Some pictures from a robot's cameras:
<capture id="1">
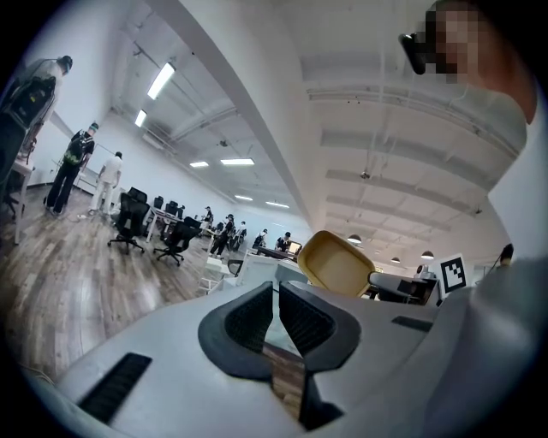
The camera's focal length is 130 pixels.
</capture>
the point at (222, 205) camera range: 6.49 m
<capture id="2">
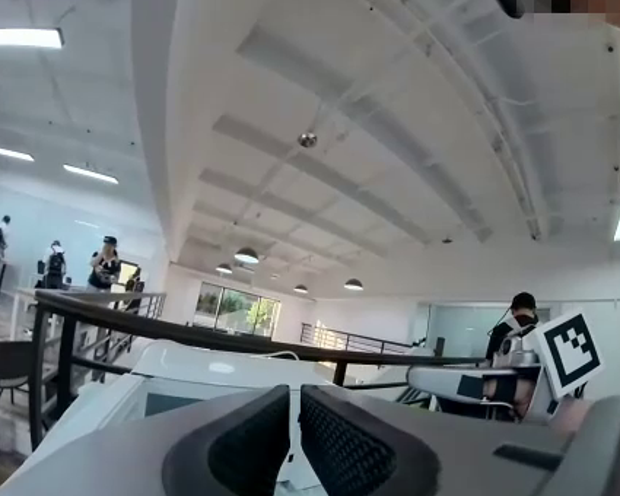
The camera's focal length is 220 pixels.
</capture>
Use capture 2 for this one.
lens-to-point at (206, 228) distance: 6.28 m
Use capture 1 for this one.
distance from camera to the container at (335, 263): 0.25 m
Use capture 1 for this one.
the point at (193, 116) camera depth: 2.73 m
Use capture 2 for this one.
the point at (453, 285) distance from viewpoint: 5.00 m
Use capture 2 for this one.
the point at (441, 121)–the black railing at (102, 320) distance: 3.72 m
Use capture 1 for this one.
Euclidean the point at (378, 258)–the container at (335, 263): 7.64 m
